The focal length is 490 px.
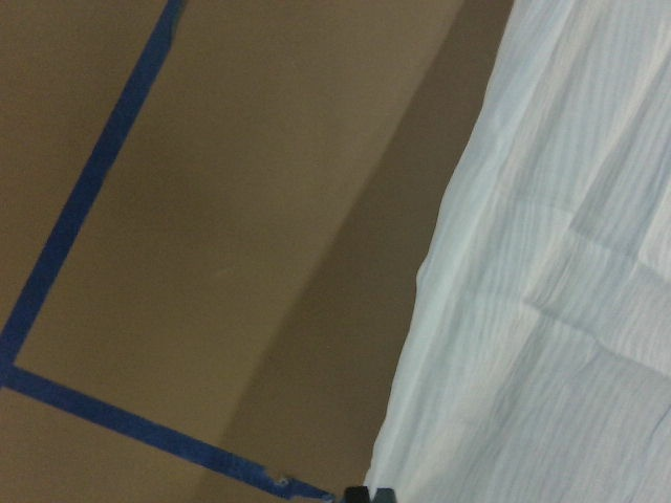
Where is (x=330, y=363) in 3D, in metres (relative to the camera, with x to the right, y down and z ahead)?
(-0.002, 0.049, 0.221)

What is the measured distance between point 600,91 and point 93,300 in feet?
0.808

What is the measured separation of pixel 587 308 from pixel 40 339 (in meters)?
0.247

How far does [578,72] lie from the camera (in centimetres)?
22.5

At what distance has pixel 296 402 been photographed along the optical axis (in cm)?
21.9

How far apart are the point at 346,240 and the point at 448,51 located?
99mm

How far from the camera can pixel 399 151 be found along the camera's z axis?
0.728 feet

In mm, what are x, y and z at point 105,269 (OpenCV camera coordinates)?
(-98, 7, 208)

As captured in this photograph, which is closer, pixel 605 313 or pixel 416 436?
pixel 416 436

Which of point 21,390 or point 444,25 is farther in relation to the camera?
point 444,25

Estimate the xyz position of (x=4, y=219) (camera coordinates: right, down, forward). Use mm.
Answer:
(-138, -15, 202)

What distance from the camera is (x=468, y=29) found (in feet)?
0.742

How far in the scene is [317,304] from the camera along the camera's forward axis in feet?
0.720

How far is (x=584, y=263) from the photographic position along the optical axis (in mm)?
232

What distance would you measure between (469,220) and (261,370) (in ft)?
0.374

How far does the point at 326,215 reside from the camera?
0.716 feet

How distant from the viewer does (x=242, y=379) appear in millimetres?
216

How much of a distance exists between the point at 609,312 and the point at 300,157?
0.165m

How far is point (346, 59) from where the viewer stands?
0.720 feet

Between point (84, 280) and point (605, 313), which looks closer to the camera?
point (84, 280)

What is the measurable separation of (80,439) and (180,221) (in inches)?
4.04
